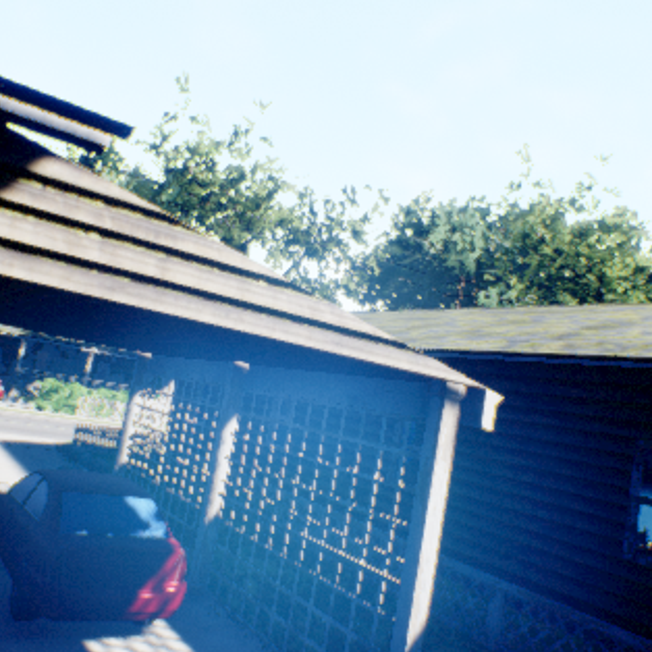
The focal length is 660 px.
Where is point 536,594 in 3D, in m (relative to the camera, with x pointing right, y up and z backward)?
(3.09, -3.96, -9.80)

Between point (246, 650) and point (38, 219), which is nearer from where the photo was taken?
point (38, 219)

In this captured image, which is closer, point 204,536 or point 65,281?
point 65,281

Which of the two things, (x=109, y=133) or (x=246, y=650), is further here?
(x=246, y=650)

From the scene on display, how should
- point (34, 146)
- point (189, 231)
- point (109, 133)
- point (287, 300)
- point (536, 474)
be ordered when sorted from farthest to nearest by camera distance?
point (536, 474)
point (287, 300)
point (189, 231)
point (34, 146)
point (109, 133)

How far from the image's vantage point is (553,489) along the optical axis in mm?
10037

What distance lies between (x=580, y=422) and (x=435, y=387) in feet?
13.7

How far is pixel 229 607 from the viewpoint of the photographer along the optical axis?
9.55 metres

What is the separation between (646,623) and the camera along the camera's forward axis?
851cm

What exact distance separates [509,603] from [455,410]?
518 cm

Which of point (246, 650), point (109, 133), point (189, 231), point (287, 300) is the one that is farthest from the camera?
point (246, 650)

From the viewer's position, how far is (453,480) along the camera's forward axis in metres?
11.7

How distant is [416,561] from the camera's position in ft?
21.4

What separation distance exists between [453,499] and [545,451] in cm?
205

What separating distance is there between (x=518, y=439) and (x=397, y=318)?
8.25 m

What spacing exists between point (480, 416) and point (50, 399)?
36804 mm

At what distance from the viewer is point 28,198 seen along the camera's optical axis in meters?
4.38

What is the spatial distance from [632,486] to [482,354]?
2.70 meters

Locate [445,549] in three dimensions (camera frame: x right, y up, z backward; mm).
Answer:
(2055, -3877, -11512)

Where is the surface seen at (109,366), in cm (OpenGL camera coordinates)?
(-1905, -360, -5776)

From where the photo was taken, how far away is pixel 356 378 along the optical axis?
28.3 ft

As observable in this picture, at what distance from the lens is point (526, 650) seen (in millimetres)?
10598

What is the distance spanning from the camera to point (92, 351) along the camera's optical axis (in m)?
51.7
